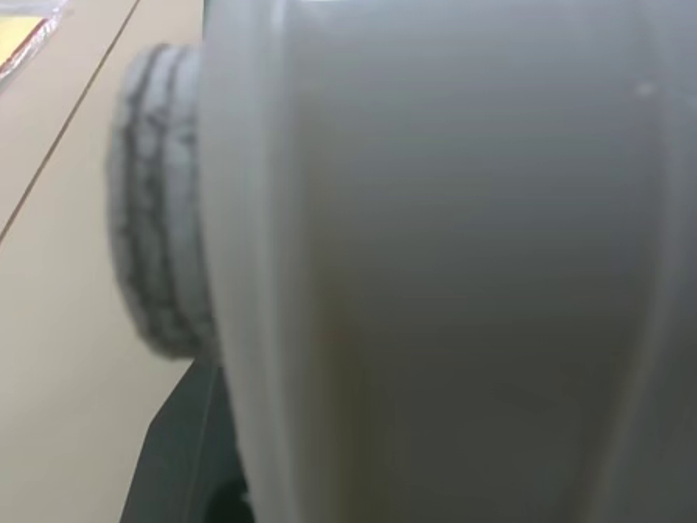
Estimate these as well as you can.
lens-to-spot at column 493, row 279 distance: 0.048 m
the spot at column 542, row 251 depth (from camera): 0.048 m
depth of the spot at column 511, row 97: 0.047 m
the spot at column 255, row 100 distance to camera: 0.046 m
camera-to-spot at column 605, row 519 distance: 0.056 m
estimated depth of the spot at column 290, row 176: 0.046 m
